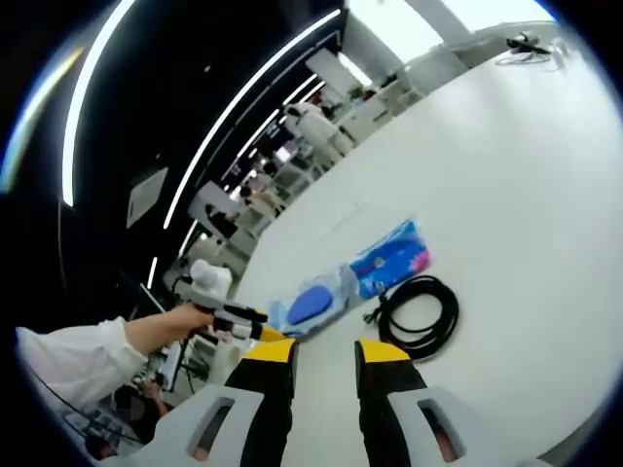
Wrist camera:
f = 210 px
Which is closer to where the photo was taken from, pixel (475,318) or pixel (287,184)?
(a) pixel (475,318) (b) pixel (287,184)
(a)
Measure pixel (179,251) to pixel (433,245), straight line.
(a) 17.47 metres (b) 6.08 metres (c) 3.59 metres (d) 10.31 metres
(b)
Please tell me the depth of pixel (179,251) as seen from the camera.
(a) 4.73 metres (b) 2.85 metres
(a)
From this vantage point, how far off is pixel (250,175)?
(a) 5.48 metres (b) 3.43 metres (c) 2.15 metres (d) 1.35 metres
(b)
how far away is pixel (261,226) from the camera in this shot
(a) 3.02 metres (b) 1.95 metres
(a)
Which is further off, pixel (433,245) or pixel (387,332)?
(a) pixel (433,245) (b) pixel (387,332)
(a)
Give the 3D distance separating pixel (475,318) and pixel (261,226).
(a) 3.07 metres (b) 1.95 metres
(a)
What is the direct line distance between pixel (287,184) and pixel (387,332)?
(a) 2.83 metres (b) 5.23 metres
(a)
